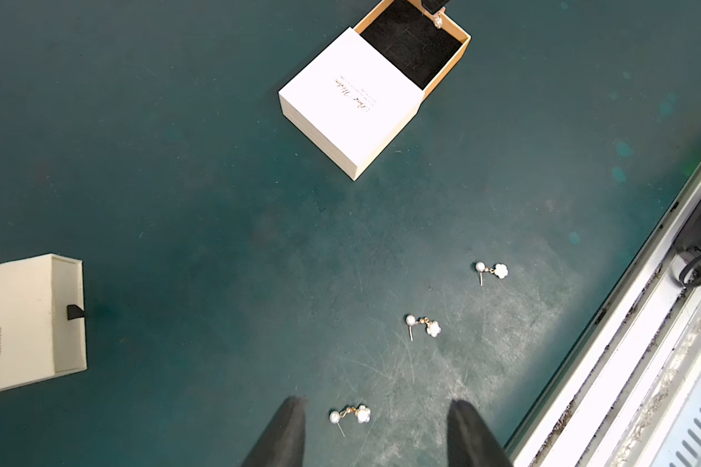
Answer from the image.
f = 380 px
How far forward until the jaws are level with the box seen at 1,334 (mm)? Approximately 126 millimetres
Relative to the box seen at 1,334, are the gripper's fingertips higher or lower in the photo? Lower
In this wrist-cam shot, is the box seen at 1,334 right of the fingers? No
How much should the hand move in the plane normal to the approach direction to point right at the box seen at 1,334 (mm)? Left 249 millimetres / down 94 millimetres
